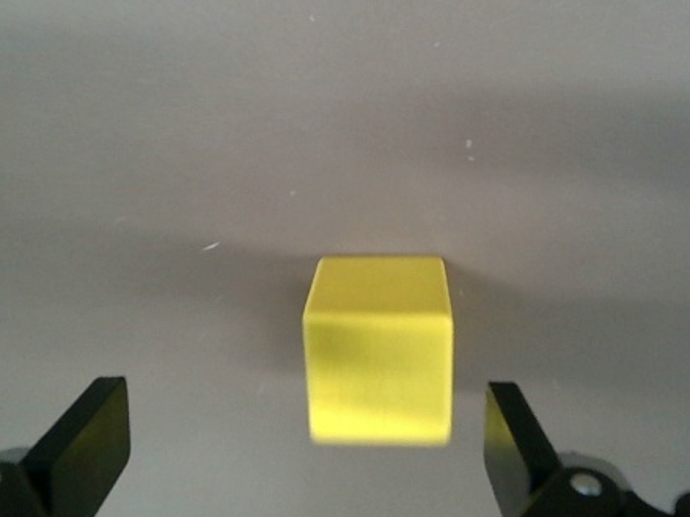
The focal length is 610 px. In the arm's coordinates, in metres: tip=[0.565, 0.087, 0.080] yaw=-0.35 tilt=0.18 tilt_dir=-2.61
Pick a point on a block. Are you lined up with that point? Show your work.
Block: at (378, 321)
Spot straight below the gripper: (332, 328)
Gap right in the image ≈ 0.015 m
Gap up in the image ≈ 0.003 m
Image right, in the arm's axes = (cos(yaw), sin(yaw)) = (cos(-0.35), sin(-0.35)) = (0.939, -0.343)
Image up, in the arm's axes = (-sin(yaw), cos(yaw)) = (0.343, 0.939)
Move = gap right × image right + gap up × image up = 0.015 × (0.939, -0.343) + 0.003 × (0.343, 0.939) = (0.015, -0.002) m
Goal = tip + move = (0.565, 0.087) + (0.015, -0.002) = (0.580, 0.085) m
Length of the move = √(0.015² + (-0.002)²) = 0.015 m
Lined up (within 0.02 m)? 0.015 < 0.02, so yes
